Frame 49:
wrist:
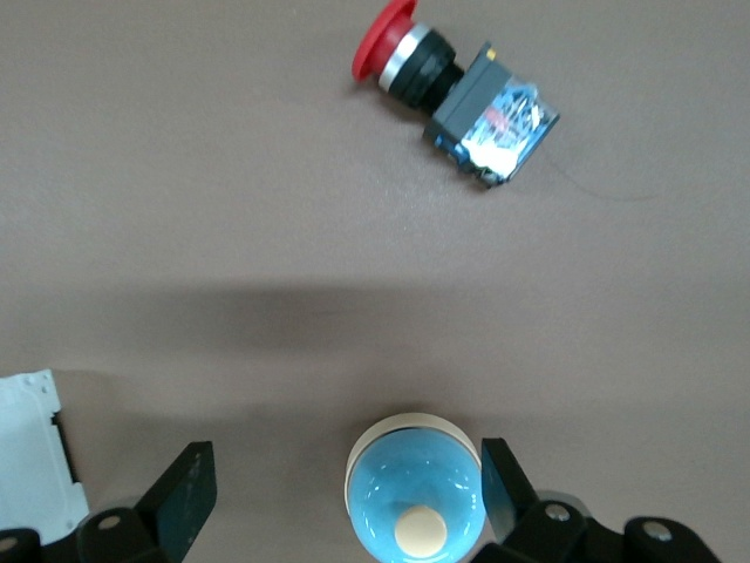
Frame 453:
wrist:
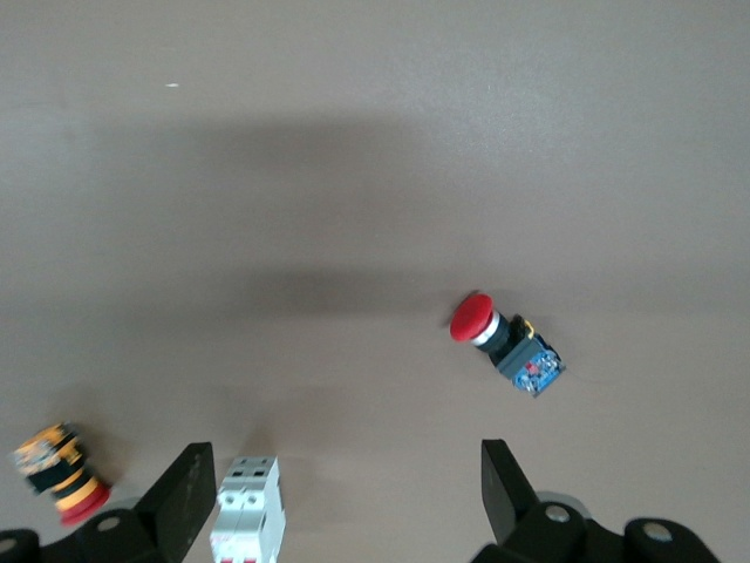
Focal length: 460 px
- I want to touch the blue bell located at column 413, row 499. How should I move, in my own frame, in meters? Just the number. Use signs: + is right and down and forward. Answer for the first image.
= 0.025, 0.025, 0.008
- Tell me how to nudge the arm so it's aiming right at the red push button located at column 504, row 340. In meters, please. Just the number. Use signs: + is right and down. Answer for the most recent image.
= 0.099, -0.004
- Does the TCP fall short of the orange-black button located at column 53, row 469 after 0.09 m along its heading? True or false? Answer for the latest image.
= true
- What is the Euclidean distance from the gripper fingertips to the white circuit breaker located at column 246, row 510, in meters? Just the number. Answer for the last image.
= 0.231
